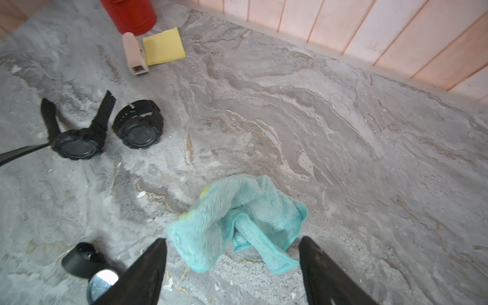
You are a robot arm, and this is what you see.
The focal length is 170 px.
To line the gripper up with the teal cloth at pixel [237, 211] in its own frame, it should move 0.2 centimeters left and 6.9 centimeters down.
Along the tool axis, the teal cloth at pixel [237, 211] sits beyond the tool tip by 9.5 centimeters.
